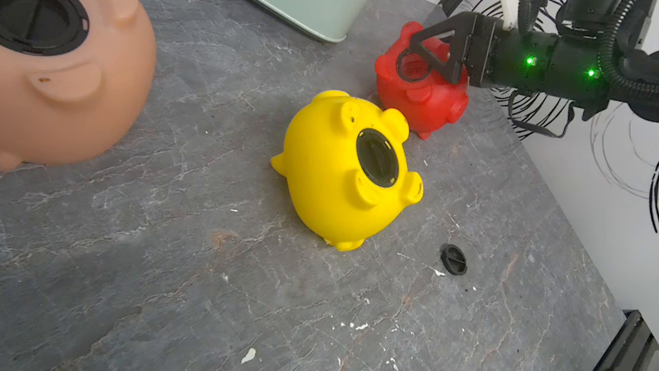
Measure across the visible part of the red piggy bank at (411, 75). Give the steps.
True size ~ 11.9 cm
Endpoints: (387, 51), (456, 120)
Apparent size = sqrt((456 - 387)**2 + (120 - 51)**2) = 98 px
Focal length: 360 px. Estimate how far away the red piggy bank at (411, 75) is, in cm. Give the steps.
Distance = focal length * true size / apparent size = 360 * 11.9 / 98 = 43.7 cm
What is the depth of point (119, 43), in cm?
19.5
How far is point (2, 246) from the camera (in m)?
0.20
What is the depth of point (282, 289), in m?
0.28
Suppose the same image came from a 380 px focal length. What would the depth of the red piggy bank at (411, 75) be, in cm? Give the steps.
Distance = focal length * true size / apparent size = 380 * 11.9 / 98 = 46.1 cm
